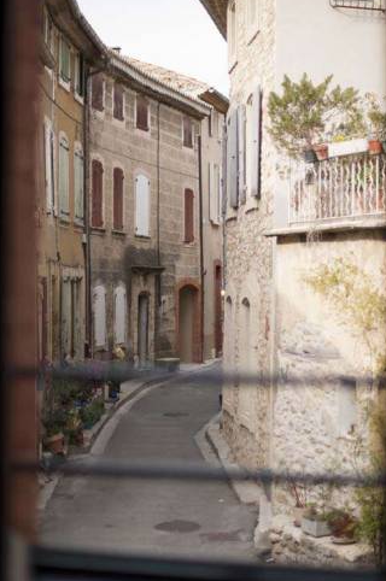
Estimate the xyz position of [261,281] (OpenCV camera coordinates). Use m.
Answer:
(0.79, -0.11, 11.32)

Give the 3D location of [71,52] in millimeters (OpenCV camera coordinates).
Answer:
(-2013, -3955, 16068)

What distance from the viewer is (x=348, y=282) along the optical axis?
28.6ft

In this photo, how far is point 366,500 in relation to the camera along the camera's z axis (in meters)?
7.73

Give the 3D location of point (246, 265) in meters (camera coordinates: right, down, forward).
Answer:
(0.69, -0.32, 12.53)

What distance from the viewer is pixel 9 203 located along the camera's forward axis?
116 cm

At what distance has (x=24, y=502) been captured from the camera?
127cm

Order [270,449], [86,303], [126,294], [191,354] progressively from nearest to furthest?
1. [270,449]
2. [86,303]
3. [126,294]
4. [191,354]

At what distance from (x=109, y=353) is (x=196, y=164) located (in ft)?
23.8

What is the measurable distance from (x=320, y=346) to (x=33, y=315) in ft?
26.1

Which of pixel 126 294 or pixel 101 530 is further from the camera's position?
pixel 126 294

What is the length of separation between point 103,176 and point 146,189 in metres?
2.79

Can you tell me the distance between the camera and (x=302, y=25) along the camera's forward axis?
36.2 ft

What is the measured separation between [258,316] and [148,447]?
8.41 feet

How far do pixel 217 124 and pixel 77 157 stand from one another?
9.45 metres

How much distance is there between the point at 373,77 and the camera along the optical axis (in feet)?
36.7

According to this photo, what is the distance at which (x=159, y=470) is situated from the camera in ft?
6.22

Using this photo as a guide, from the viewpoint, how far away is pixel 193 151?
23660mm

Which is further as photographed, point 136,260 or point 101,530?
point 136,260

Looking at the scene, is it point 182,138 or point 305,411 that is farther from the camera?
point 182,138

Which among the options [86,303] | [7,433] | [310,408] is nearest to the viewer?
[7,433]

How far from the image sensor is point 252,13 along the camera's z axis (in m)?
12.4

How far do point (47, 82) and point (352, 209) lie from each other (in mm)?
6631
